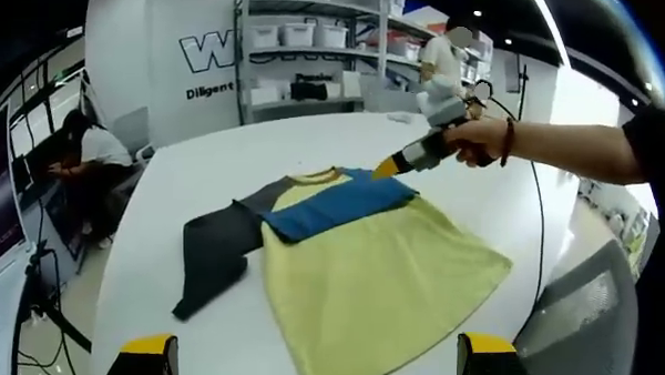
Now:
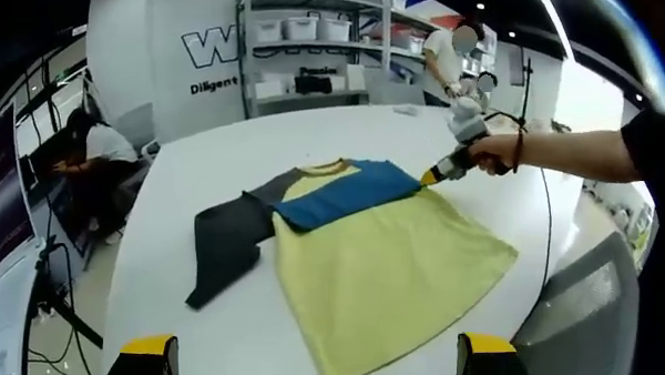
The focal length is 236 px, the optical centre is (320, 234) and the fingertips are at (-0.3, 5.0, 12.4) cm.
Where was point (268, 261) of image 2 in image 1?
[255, 273]
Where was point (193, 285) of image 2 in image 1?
[180, 295]
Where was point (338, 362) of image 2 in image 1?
out of view
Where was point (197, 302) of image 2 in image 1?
[184, 312]
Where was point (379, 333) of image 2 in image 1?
[368, 346]
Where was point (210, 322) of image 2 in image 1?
[197, 333]
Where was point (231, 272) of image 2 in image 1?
[218, 283]
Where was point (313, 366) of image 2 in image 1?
out of view
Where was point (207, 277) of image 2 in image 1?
[194, 288]
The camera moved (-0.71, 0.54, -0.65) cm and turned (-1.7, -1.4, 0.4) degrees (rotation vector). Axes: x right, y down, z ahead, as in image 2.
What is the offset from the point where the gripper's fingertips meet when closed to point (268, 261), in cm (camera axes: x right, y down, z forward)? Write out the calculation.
Same point in image 1: (255, 273)
Lens distortion: small
Without the rotation = (255, 273) rotated by (1.7, 1.4, -0.4) degrees = (262, 266)
Shift in x = 262 - 268 = -6 px, too small to triangulate
Estimated depth ≈ 31.7 cm
Right of the camera ≈ -7.2 cm
Down from the camera ≈ 3.8 cm
From the fingertips = (right, down, depth) - fingertips = (-7.2, 3.8, 31.7) - (-0.3, 5.0, 12.4) = (-6.9, -1.2, 19.3) cm
Would closing now pinch that exact spot? no
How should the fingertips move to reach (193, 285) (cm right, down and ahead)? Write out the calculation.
Same point in image 1: (180, 295)
Lens distortion: too large to triangulate
Estimated depth ≈ 28.4 cm
Right of the camera ≈ -17.4 cm
Down from the camera ≈ 7.0 cm
From the fingertips = (right, down, depth) - fingertips = (-17.4, 7.0, 28.4) - (-0.3, 5.0, 12.4) = (-17.1, 2.0, 16.0) cm
Would closing now pinch that exact spot? no
